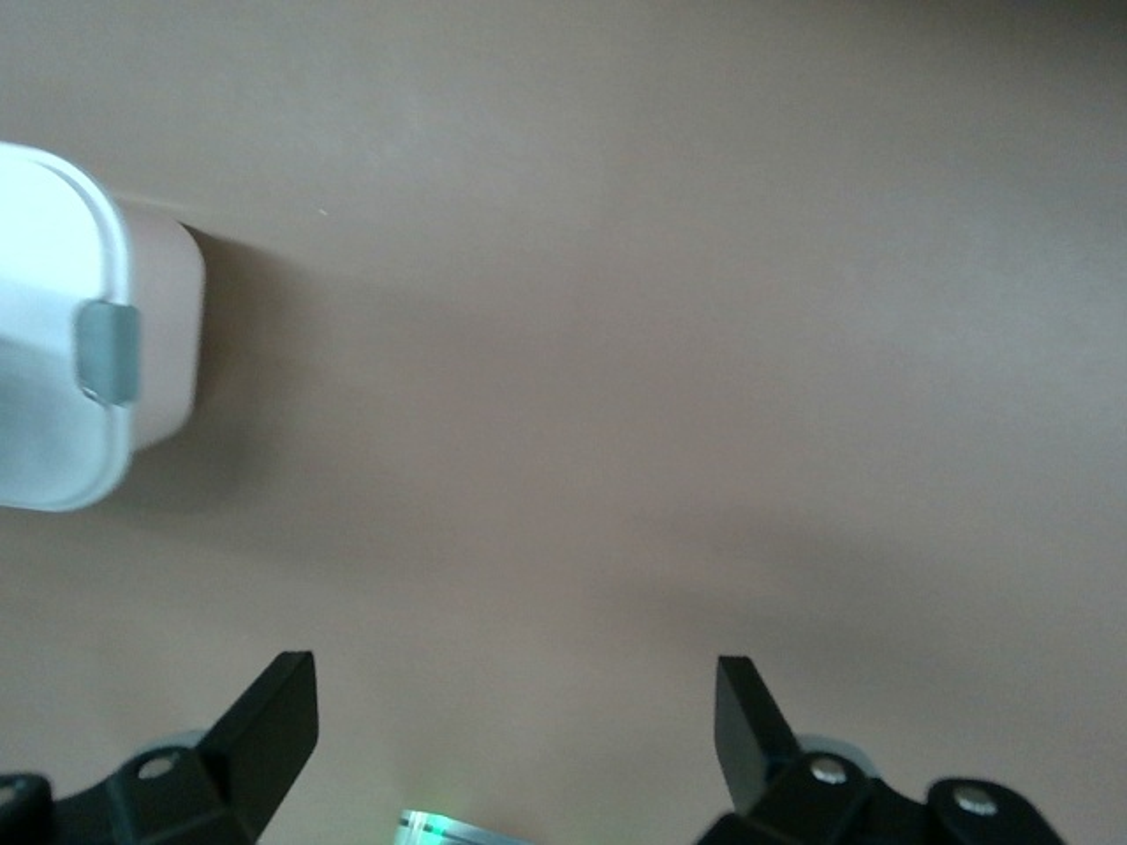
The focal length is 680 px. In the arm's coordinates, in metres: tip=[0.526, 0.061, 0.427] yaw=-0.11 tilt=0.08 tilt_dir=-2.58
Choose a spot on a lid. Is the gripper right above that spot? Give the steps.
Lid: at (67, 317)
Going straight down, the gripper lands at: (580, 413)
Offset right in the picture: about -0.326 m
Offset up in the picture: about 0.088 m
Picture right, in the arm's axes = (cos(yaw), sin(yaw)) = (cos(-0.11), sin(-0.11)) = (0.994, -0.110)
Picture up, in the arm's axes = (-sin(yaw), cos(yaw)) = (0.110, 0.994)
Move = offset right * picture right + offset up * picture up = -0.326 * (0.994, -0.110) + 0.088 * (0.110, 0.994) = (-0.314, 0.123) m
New position = tip + move = (0.526, 0.061) + (-0.314, 0.123) = (0.212, 0.184) m
Length of the move = sqrt((-0.314)^2 + 0.123^2) = 0.337 m
Lined up (within 0.02 m)? 0.337 >= 0.02, so no
